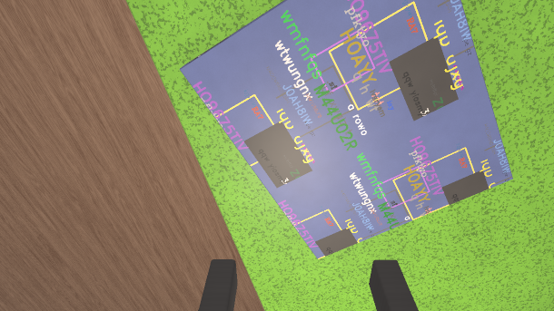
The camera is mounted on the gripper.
| farther of the point at x=31, y=304 and the box @ x=356, y=109 | the point at x=31, y=304 |
| more distant of the point at x=536, y=145 / the point at x=496, y=257 | the point at x=496, y=257 |
| camera-to-point at x=306, y=9 distance | 10 inches |
